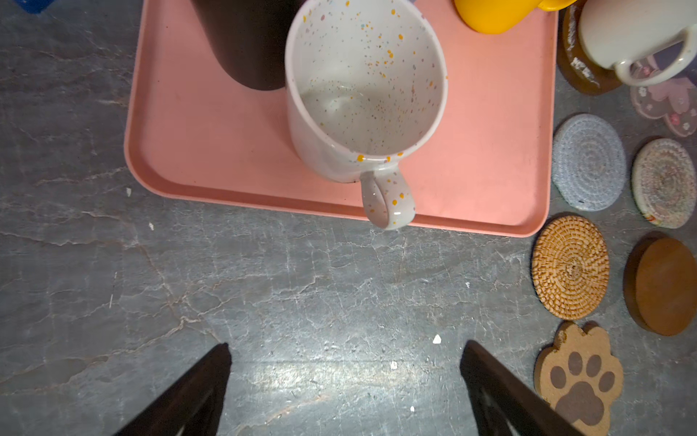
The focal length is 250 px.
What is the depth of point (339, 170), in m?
0.149
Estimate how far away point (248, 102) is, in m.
0.206
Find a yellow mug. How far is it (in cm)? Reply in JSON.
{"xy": [487, 15], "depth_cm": 23.1}
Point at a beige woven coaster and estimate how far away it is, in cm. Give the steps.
Position in the image: (570, 255)
Edges: (570, 216), (570, 319)
Span in the image = 319 - 216 = 103 px
Physical span ≈ 10.7 cm
Depth = focal length * physical span / span in the image = 250 * 10.7 / 103 = 26.0 cm
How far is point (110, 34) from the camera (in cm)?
18.9
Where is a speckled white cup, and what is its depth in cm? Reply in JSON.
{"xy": [366, 76], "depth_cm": 19.0}
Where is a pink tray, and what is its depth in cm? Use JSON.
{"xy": [209, 147], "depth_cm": 19.9}
